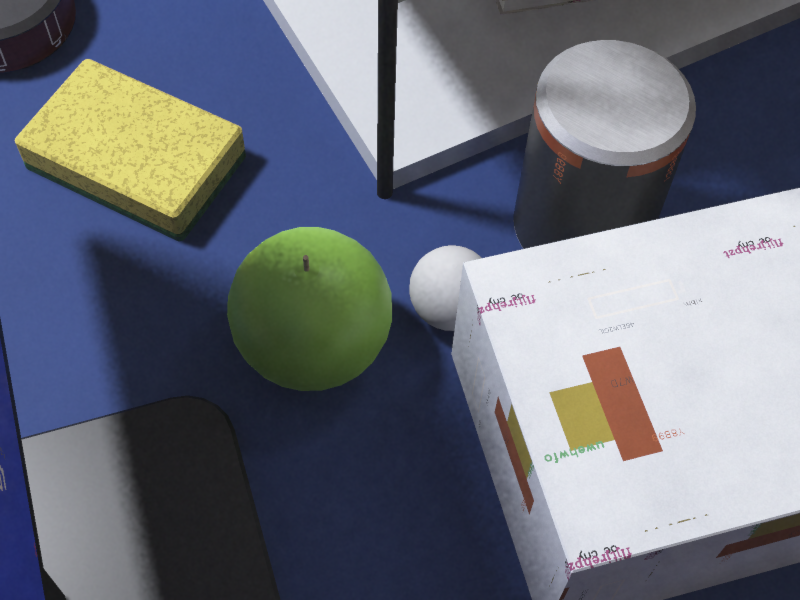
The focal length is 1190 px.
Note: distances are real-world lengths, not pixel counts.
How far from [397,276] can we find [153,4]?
9.45 inches

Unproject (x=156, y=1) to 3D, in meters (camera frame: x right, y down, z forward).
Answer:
(-0.147, -0.180, 0.719)

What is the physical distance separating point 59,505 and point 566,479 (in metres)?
0.236

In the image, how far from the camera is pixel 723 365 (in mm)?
502

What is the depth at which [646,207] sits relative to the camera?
0.572 metres

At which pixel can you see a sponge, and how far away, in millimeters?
(132, 148), 632 millimeters

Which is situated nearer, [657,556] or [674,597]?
[657,556]

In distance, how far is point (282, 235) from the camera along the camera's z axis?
56.0 cm

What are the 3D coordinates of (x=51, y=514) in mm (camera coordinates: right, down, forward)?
(-160, 98, 546)

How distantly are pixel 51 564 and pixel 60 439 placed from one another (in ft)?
0.200

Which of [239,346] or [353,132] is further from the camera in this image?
[353,132]

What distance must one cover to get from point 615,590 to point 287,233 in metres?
0.219

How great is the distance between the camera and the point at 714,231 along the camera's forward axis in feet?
1.759

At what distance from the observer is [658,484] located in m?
0.475

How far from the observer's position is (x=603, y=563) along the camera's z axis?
0.459 metres

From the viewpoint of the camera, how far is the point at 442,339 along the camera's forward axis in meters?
0.607

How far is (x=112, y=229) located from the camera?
0.636 metres
